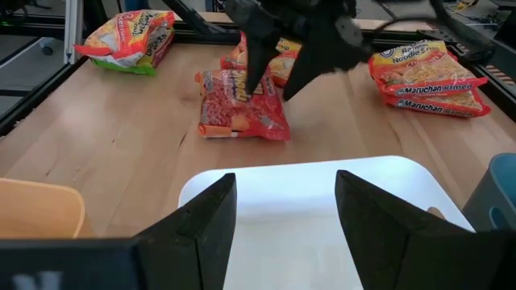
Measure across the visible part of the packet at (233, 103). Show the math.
Actual size ≈ 10.5 cm
Endpoints: (202, 103), (281, 105)
Size in pixels = sqrt((281 - 202)^2 + (105 - 103)^2) = 79 px
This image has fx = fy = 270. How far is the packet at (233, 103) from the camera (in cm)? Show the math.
Distance = focal length * actual size / size in pixels = 270 * 10.5 / 79 = 35.9 cm
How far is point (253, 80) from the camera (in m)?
0.322
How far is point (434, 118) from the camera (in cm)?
39.3
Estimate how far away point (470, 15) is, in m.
3.163
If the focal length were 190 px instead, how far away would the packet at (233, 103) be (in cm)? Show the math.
Distance = focal length * actual size / size in pixels = 190 * 10.5 / 79 = 25.3 cm
